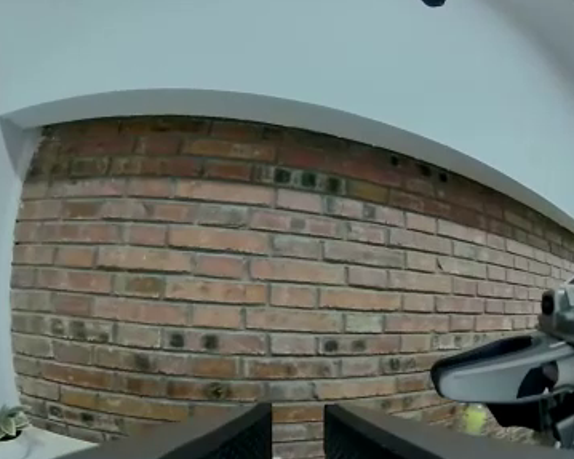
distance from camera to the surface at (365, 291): 575 mm
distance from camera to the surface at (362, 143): 676 mm
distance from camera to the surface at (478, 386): 117 mm
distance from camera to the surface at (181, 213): 547 mm
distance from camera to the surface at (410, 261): 618 mm
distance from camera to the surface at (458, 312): 613 mm
